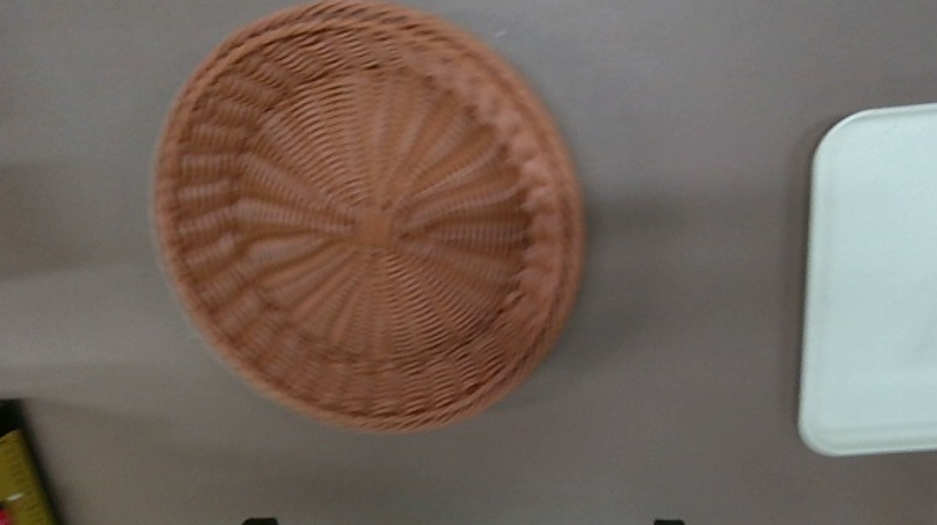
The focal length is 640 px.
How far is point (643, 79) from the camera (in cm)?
43.4
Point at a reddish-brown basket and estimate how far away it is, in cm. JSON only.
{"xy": [371, 207], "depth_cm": 46.3}
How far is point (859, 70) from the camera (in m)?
0.424
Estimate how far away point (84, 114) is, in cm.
46.6
